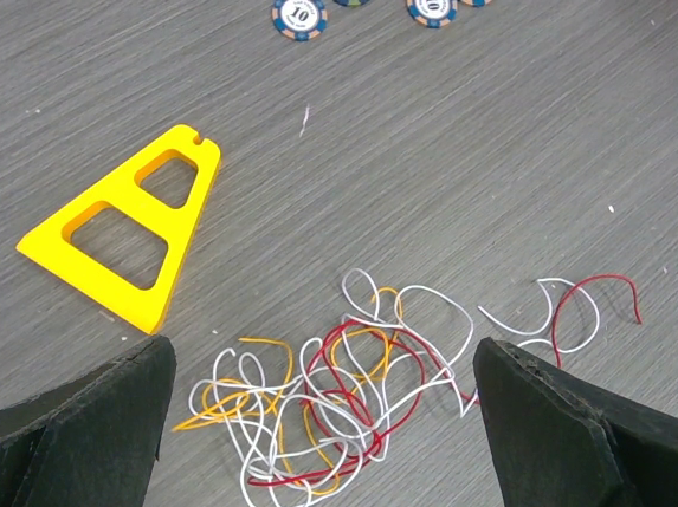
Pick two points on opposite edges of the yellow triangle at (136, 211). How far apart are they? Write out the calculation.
Actual size ≈ 12.4 cm
Edges: (84, 293), (191, 128)
Size in pixels = √((191 − 84)² + (293 − 128)²) = 197 px
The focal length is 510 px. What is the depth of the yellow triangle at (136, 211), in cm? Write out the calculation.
Depth = focal length × actual size ÷ size in pixels = 510 × 12.4 ÷ 197 = 32.1 cm
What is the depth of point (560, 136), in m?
0.391
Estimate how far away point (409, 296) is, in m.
0.353
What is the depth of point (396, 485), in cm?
33.1
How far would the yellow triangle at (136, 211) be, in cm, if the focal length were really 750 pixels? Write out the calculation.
Depth = focal length × actual size ÷ size in pixels = 750 × 12.4 ÷ 197 = 47.2 cm
